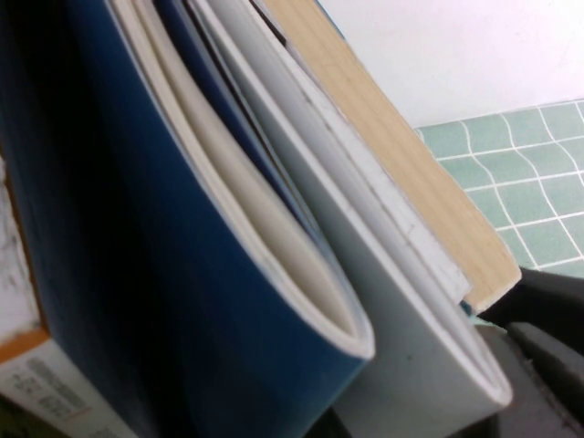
| the surface at <466, 199> observed depth (inches) | 7 |
| the surface at <507, 231> observed depth (inches) | 20 |
| the surface at <474, 401> observed depth (inches) | 3 |
| the surface at <483, 273> observed depth (inches) | 6 |
| the surface at <489, 399> observed depth (inches) | 3 |
